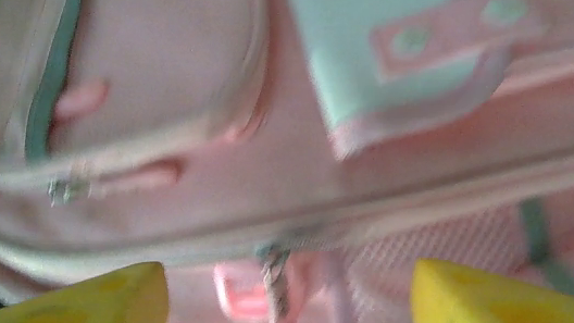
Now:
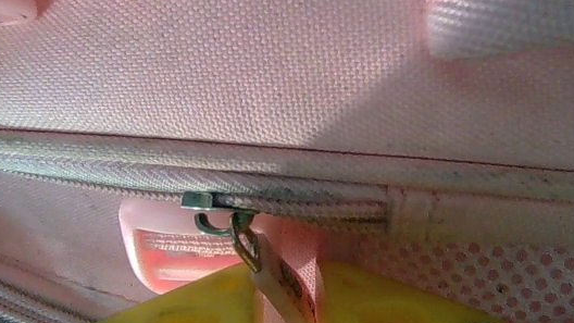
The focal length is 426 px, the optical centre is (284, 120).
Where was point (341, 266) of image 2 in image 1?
on the gripper
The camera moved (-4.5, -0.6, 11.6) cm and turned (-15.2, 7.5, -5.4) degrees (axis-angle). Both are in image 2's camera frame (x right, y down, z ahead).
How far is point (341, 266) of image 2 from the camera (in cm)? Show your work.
Same point in image 1: it moves with the camera, so can't triangulate
Depth ≈ 8.4 cm
